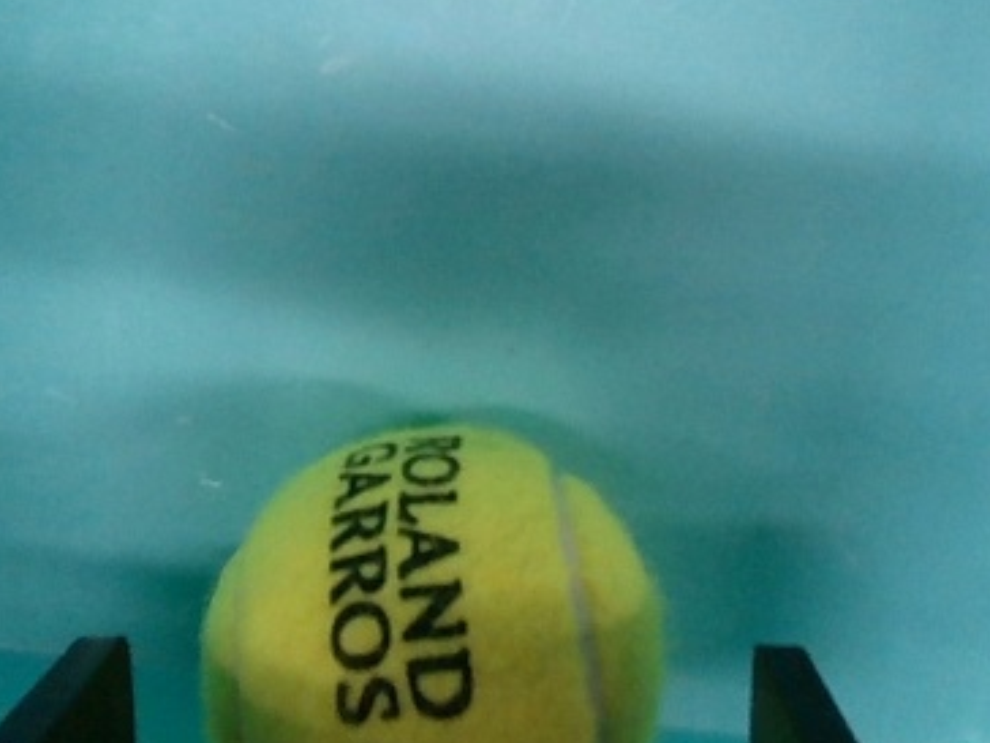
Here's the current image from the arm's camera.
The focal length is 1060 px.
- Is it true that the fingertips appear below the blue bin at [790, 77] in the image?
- yes
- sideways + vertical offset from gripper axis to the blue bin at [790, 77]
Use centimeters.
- 5.4 centimeters right; 9.2 centimeters up
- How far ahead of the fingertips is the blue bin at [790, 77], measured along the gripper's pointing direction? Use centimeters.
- ~1.5 centimeters
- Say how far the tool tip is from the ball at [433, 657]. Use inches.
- ~1.2 inches
